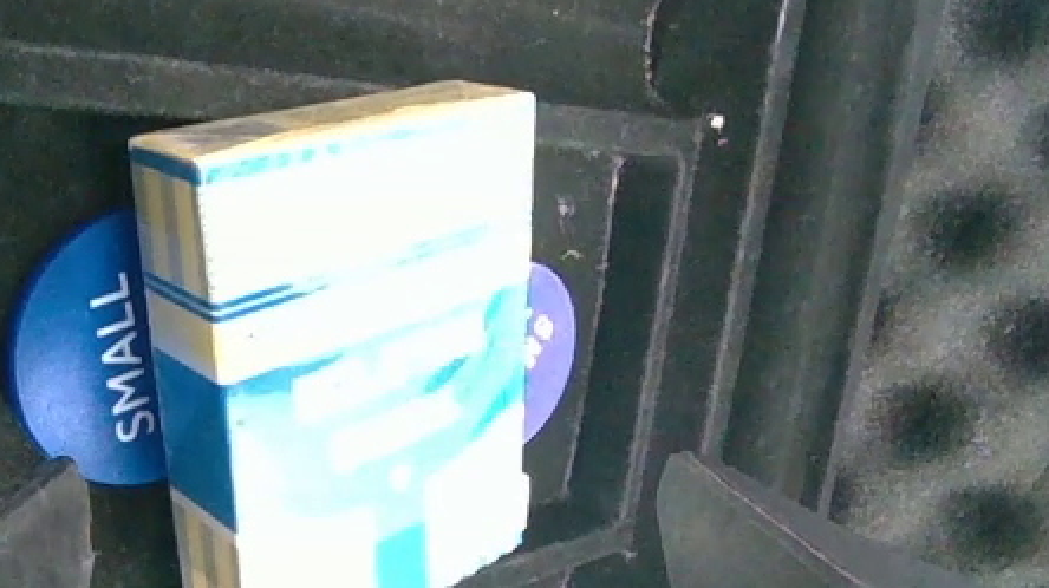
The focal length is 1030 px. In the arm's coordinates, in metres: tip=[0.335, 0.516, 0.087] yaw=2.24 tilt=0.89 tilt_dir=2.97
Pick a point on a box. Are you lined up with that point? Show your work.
Box: at (334, 216)
Going straight down, the gripper lands at: (311, 438)
Error right in the picture: about 0.005 m
Error up in the picture: about 0.034 m
Picture right, in the arm's axes = (cos(yaw), sin(yaw)) = (cos(2.24), sin(2.24)) = (-0.620, 0.784)
Picture up, in the arm's axes = (-sin(yaw), cos(yaw)) = (-0.784, -0.620)
Move = error right * picture right + error up * picture up = 0.005 * (-0.620, 0.784) + 0.034 * (-0.784, -0.620) = (-0.030, -0.017) m
Target = tip + move = (0.335, 0.516) + (-0.030, -0.017) = (0.305, 0.499) m
Length of the move = sqrt((-0.030)^2 + (-0.017)^2) = 0.034 m
Lined up (within 0.02 m)? 0.034 >= 0.02, so no
